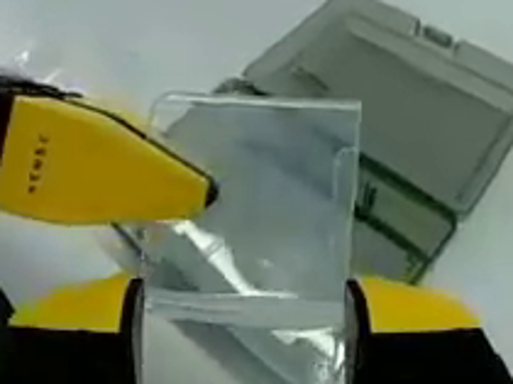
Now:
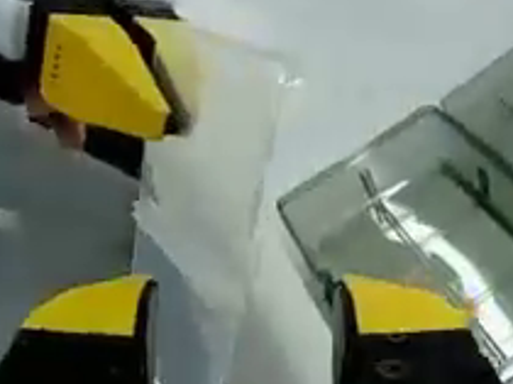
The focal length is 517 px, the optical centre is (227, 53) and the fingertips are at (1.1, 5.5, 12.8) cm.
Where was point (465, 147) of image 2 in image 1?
[273, 115]
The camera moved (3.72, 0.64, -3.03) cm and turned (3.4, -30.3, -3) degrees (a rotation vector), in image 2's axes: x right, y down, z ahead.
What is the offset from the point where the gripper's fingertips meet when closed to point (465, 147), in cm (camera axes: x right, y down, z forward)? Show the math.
In image 1: (273, 115)
Lens distortion: too large to triangulate
Depth ≈ 28.2 cm
Right of the camera ≈ 14.2 cm
Down from the camera ≈ 5.7 cm
From the fingertips = (right, down, depth) - fingertips = (14.2, 5.7, 28.2) - (1.1, 5.5, 12.8) = (13.1, 0.2, 15.4) cm
Would closing now pinch that exact spot? no
